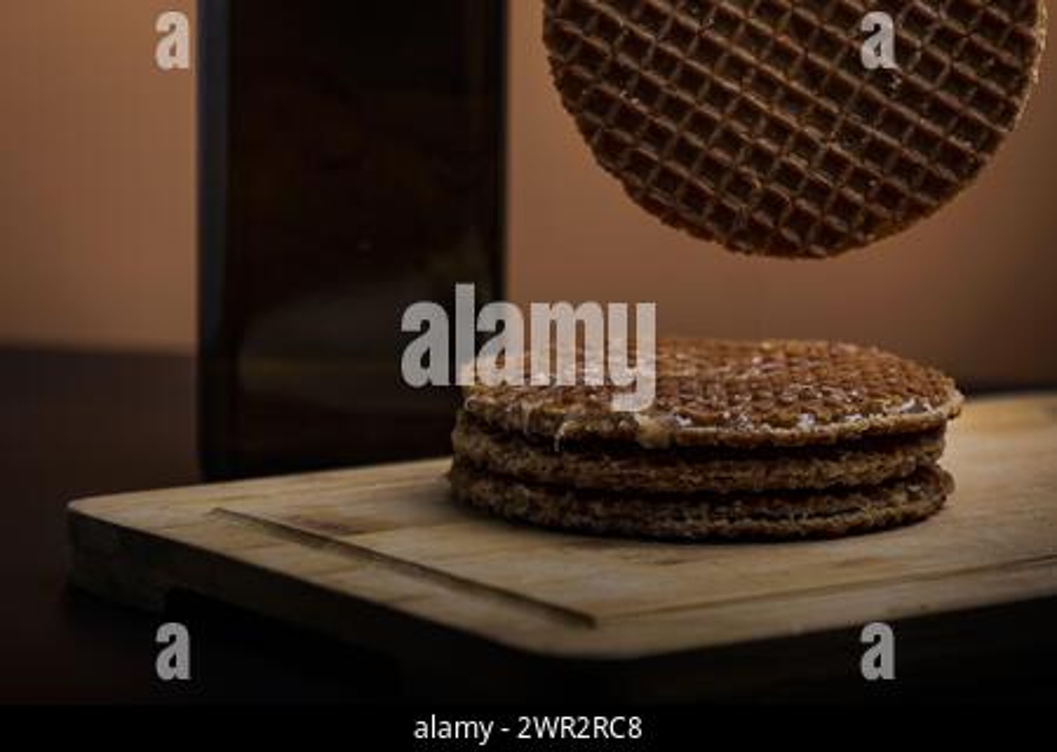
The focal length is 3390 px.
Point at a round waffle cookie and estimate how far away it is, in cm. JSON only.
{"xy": [705, 511], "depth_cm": 64.6}
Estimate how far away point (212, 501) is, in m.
0.683
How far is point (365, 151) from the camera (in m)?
0.764
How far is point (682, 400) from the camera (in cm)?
65.7
